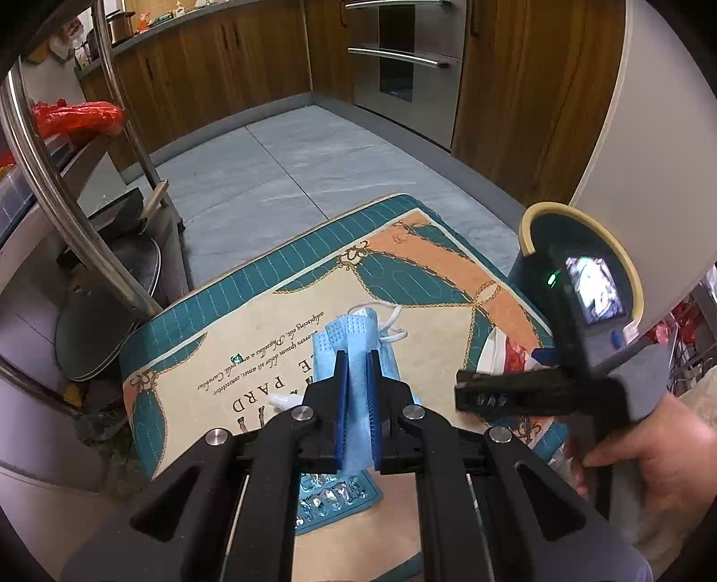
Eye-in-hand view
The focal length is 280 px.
* **greater camera distance (the surface at (416, 250), the surface at (566, 319)):** the surface at (416, 250)
* **distance from the surface at (323, 287) to the surface at (241, 389):** 0.154m
* **the surface at (382, 142) depth value:** 1.030m
* **the surface at (580, 351) camera depth:** 0.105m
* **closest to lens, the surface at (323, 287) or the surface at (241, 389):** the surface at (241, 389)
